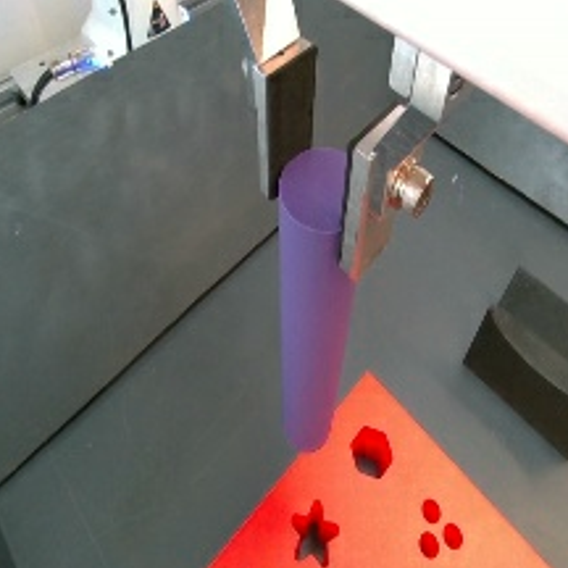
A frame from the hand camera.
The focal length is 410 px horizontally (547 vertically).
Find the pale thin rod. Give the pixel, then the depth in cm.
I don't see a pale thin rod.
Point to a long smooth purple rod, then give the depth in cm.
308,311, 17cm
